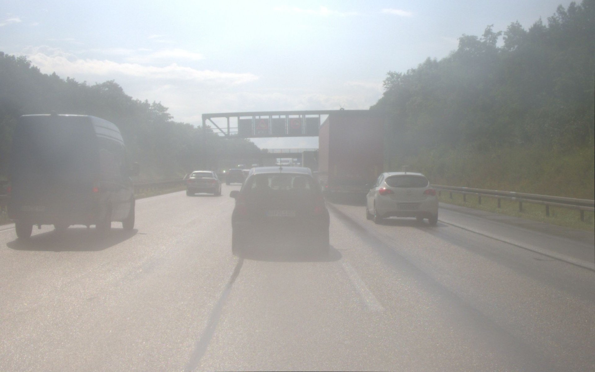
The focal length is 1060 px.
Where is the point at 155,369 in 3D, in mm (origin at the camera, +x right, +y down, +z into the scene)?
(-1063, 1415, 8063)

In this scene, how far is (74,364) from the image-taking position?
8.21 m

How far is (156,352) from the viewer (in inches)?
354

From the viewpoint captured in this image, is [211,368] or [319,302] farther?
[319,302]

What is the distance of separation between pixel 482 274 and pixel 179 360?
8038 mm

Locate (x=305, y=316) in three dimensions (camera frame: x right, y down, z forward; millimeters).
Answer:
(103, 1383, 10974)

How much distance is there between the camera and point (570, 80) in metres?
58.8

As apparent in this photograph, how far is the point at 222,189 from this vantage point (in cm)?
6074

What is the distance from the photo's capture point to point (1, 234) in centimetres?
2363

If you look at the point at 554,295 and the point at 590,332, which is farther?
the point at 554,295

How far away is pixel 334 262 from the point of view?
17444mm

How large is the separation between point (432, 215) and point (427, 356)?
20.5 metres

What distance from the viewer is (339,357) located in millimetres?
8748

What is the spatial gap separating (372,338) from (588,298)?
4.36 metres

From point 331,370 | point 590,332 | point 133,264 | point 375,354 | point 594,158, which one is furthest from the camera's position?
point 594,158

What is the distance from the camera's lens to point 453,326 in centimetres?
1022

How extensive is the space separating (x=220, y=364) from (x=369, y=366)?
116cm

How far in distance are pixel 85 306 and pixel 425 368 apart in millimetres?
4738

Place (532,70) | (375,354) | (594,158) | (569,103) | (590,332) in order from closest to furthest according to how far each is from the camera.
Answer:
(375,354), (590,332), (594,158), (569,103), (532,70)

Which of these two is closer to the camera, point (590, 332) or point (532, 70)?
point (590, 332)

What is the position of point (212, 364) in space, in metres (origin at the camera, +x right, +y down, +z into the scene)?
(-0.65, 1.41, 8.26)

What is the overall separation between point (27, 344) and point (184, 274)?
6.20 m

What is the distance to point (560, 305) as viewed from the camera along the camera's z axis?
12.0 meters
